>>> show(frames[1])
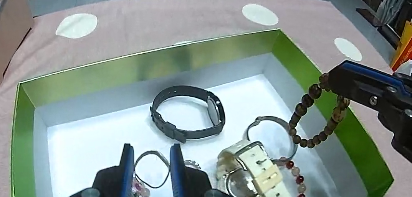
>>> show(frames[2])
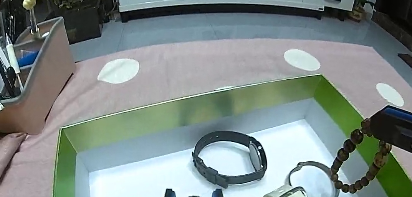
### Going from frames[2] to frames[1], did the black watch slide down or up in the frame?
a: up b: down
a: up

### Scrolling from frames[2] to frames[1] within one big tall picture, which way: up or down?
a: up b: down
b: down

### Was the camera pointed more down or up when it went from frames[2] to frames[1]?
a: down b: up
a: down

